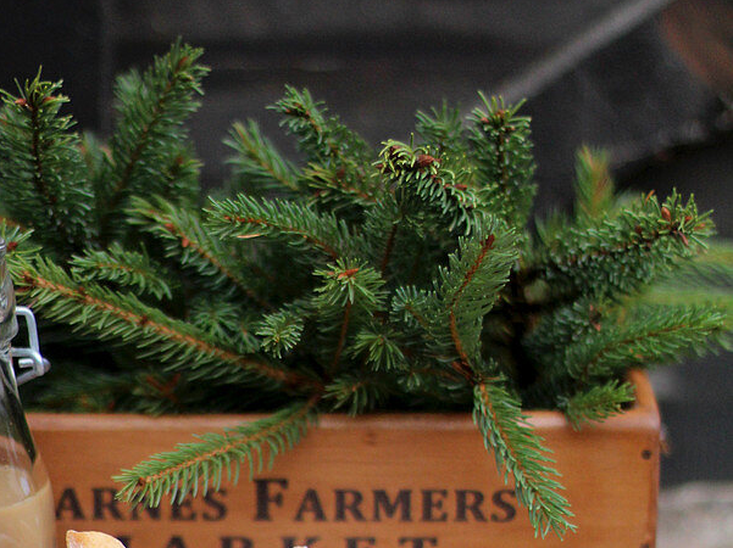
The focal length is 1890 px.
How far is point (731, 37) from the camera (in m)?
1.078
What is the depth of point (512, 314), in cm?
82.9
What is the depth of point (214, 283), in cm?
81.0
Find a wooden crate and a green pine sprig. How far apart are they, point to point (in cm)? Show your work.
Wooden crate: at (392, 536), depth ≈ 80.9 cm
Green pine sprig: at (214, 458), depth ≈ 77.0 cm
Difference across the image ≈ 8.2 cm
Depth difference = 80.9 − 77.0 = 3.9 cm
Straight-line distance = √(difference across the image² + depth difference²) = √(8.2² + 3.9²) = 9.1 cm
